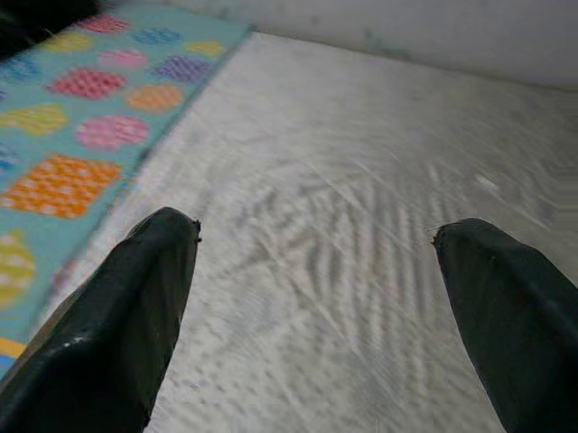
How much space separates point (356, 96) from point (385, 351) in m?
0.707

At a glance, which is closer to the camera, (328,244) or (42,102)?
(328,244)

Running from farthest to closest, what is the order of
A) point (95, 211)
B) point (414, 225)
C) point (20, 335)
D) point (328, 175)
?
point (328, 175), point (414, 225), point (95, 211), point (20, 335)

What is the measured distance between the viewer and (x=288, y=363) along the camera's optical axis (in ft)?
1.374

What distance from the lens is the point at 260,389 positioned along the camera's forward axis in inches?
15.51

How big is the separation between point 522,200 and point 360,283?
436 mm

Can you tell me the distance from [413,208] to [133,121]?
1.873 feet

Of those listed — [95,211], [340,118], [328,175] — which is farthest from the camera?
[340,118]

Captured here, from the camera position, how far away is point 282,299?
0.481 m

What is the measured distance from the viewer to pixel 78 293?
0.205ft

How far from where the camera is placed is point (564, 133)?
0.974m

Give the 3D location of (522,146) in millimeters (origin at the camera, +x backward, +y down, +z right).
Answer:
(-893, -161, 566)

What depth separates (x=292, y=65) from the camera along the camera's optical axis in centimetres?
107.0

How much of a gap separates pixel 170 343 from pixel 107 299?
29mm

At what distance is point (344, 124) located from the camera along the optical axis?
0.849 metres

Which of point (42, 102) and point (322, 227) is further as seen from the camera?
point (42, 102)

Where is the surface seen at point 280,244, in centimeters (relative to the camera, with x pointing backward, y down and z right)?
(-55.2, 4.7, -1.5)

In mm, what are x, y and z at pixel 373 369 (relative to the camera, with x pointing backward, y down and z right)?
(-426, 182, 97)

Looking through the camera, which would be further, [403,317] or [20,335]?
[403,317]

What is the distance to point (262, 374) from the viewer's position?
40.6 cm

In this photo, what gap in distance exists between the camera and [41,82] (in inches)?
31.47

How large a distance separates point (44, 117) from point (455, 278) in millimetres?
825

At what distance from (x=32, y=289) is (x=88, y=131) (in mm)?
359
